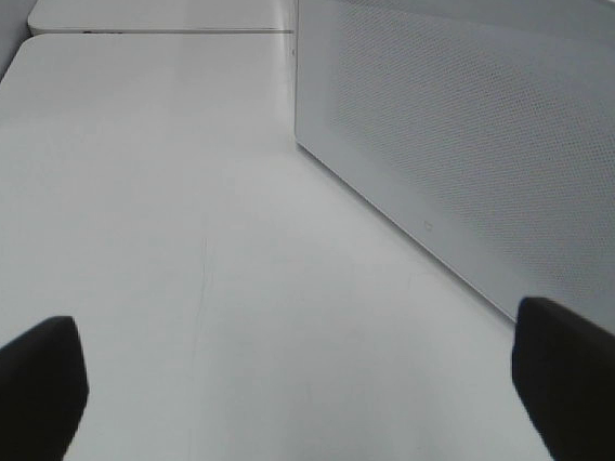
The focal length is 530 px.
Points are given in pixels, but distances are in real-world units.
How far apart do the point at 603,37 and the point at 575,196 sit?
90 mm

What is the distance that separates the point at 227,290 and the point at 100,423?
12.8cm

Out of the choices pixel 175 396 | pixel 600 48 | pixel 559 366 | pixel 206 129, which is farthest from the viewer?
pixel 206 129

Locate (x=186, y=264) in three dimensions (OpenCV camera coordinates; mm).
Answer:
(-100, 28, 441)

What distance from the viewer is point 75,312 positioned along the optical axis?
1.348 ft

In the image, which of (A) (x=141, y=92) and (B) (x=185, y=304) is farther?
(A) (x=141, y=92)

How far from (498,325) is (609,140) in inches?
7.06

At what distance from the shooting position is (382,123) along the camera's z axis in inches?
16.17

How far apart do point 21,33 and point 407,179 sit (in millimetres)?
539

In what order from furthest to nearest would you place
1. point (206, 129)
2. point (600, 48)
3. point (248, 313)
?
point (206, 129)
point (248, 313)
point (600, 48)

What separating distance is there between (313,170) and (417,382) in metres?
0.23

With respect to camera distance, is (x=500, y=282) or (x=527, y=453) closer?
(x=527, y=453)

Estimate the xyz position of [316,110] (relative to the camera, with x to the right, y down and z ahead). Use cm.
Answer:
(0.8, -10.8, 47.7)

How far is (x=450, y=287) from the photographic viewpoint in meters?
0.43

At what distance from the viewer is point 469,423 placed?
0.36m

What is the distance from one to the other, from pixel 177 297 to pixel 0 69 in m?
0.39

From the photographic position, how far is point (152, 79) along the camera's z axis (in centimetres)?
60.9

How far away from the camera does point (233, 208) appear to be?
1.584 ft

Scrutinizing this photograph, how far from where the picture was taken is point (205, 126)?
556mm

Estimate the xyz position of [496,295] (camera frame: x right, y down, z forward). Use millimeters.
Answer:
(142, 49, 406)

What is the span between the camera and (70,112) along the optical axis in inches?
22.36

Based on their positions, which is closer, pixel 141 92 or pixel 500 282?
pixel 500 282

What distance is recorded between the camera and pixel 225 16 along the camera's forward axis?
0.70 metres
